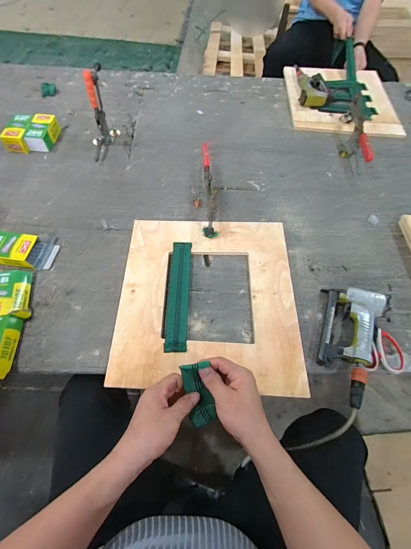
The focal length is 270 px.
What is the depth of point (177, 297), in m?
0.633
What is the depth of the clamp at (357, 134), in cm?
90.1
